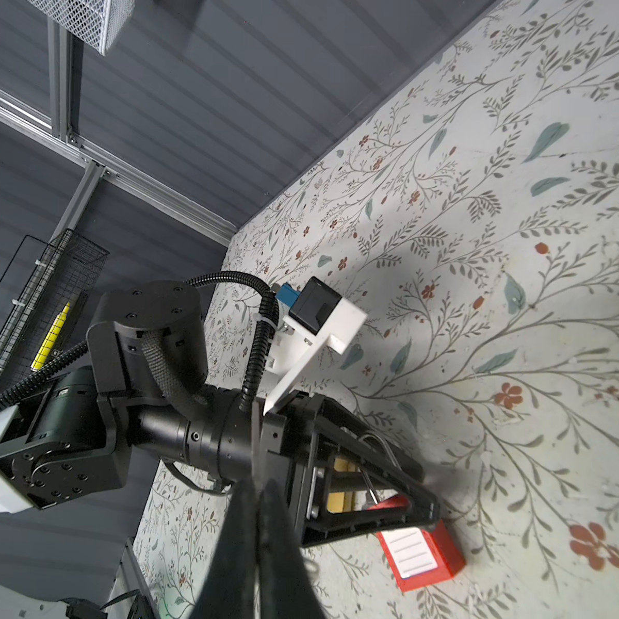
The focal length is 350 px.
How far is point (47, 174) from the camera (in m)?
0.802
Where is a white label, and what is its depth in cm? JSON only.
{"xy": [406, 542], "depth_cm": 21.5}
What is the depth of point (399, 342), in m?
0.310
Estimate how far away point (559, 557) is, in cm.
17.1
